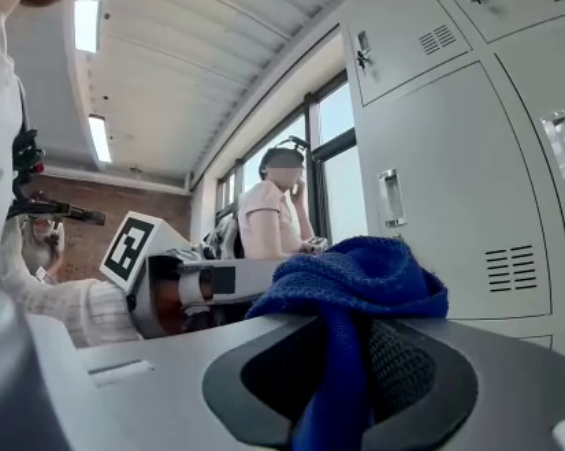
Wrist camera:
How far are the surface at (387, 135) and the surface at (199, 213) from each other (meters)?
3.831 m
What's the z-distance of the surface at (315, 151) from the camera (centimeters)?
158.5 cm
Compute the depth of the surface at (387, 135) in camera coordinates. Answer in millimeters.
342 mm
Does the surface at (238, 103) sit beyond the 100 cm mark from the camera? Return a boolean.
True
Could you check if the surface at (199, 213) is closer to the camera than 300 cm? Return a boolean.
False
